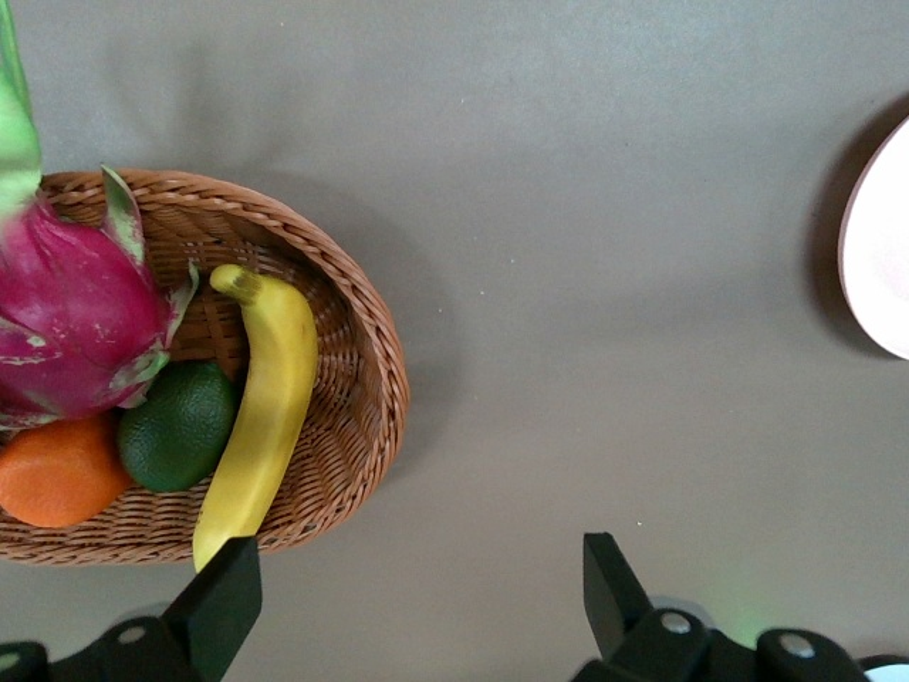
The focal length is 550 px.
[request] Suppose the lens faces north horizontally: is the green fruit located at (x=172, y=439) more to the west or east of the image centre?
[reply] west
[request] In top-left-origin pixel coordinates, is the y of the green fruit located at (x=172, y=439) minus the y of the banana negative or positive?
[reply] positive
[request] If something struck the wicker basket located at (x=209, y=220) on its left as seen in the photo, would the wicker basket located at (x=209, y=220) move toward the middle or the edge of the frame?
[reply] the middle
[request] If the photo is cropped starting at the upper edge, would the banana be removed before the green fruit located at (x=172, y=439)?
[reply] yes
[request] Which side, left or right, should the arm veer to deliberately nudge the green fruit located at (x=172, y=439)?
[reply] left
